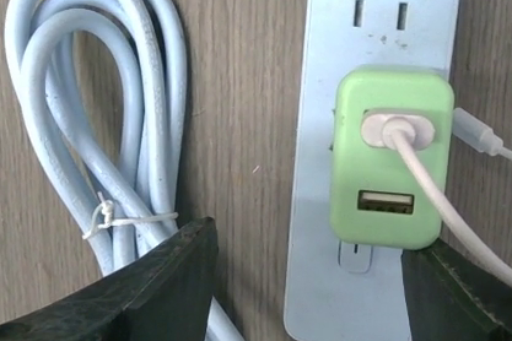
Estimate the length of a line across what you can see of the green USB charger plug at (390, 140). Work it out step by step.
True span ≈ 4.0 cm
Opposite edges: (381, 244), (398, 67)
Span in the image = sqrt((398 - 381)^2 + (244 - 67)^2) = 178 px
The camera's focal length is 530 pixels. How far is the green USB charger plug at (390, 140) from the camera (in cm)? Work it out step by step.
Depth = focal length * true span / span in the image = 530 * 4.0 / 178 = 11.9 cm
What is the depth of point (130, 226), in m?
0.183
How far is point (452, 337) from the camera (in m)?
0.096
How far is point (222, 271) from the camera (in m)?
0.209
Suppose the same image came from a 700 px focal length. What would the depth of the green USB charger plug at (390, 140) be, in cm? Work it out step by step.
Depth = focal length * true span / span in the image = 700 * 4.0 / 178 = 15.7 cm
